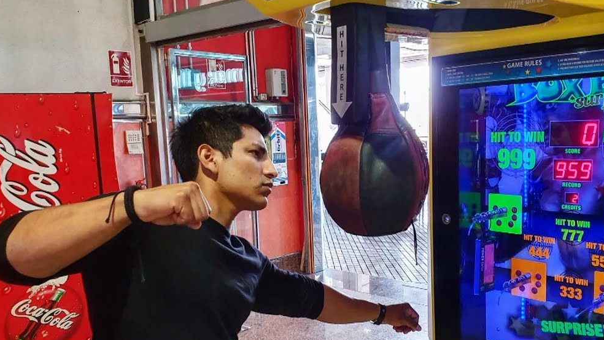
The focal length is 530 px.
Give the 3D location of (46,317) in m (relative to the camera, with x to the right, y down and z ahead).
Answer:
(-1.49, 0.86, 3.20)

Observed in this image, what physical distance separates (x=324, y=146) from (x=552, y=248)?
851 centimetres

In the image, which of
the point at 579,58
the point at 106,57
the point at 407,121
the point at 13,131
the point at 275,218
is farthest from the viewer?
the point at 275,218

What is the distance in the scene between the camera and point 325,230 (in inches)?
322

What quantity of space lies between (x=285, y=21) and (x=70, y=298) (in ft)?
8.15

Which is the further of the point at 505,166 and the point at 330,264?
the point at 330,264

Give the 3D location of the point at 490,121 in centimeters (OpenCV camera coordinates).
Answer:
(67, -17, 184)

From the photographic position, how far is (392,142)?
1.22m

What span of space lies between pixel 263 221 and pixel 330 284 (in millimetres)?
917

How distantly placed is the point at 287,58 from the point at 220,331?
4.19m

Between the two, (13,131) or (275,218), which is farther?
(275,218)

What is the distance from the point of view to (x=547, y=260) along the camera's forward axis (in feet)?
5.78

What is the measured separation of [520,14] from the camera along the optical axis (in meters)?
1.57

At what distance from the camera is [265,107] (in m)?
5.18

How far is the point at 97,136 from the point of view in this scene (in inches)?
131

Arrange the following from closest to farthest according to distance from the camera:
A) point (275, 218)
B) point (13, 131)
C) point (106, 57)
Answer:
point (13, 131)
point (106, 57)
point (275, 218)

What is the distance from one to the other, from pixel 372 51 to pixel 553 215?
939 mm

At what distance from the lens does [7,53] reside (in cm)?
368

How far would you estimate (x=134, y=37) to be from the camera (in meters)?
4.32

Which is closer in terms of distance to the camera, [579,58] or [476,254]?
[579,58]

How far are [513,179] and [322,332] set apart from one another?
96.6 inches

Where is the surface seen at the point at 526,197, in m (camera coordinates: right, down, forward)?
(0.78, 0.09, 1.79)

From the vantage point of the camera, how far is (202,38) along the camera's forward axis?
3.81 metres
